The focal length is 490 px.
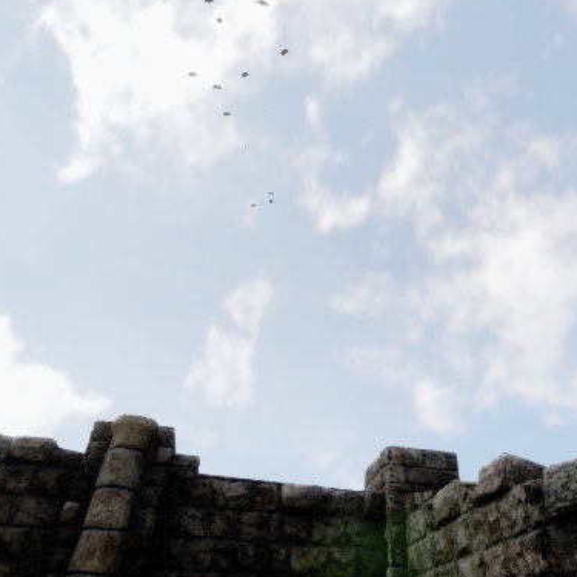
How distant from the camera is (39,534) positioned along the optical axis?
6.82 meters

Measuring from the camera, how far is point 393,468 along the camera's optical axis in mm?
8071

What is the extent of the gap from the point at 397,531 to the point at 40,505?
18.3 feet

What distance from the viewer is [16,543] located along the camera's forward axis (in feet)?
21.9

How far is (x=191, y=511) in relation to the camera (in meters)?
7.38

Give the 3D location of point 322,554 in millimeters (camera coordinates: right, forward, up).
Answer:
(540, 7233, -4256)

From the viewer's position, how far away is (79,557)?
6242mm

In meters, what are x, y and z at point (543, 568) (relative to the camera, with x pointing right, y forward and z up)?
(2.34, 4.16, -2.58)

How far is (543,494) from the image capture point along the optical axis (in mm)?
4323

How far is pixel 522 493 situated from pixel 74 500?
6.12 metres

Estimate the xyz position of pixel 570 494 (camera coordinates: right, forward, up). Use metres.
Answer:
(2.40, 3.97, -1.78)

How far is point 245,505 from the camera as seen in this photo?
24.8 feet

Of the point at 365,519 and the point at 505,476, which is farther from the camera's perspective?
the point at 365,519

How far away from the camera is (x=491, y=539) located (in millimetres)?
5059

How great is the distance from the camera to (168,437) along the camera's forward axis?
25.7ft

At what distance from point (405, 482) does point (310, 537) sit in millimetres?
1874

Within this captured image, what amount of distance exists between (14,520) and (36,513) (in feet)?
0.99

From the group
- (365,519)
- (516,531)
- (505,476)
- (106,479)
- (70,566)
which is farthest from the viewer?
(365,519)

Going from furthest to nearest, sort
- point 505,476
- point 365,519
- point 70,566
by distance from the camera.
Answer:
point 365,519
point 70,566
point 505,476

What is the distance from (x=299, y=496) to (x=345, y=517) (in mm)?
852

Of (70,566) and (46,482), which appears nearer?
(70,566)

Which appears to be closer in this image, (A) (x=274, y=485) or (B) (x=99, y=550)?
(B) (x=99, y=550)

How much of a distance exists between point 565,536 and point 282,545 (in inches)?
178
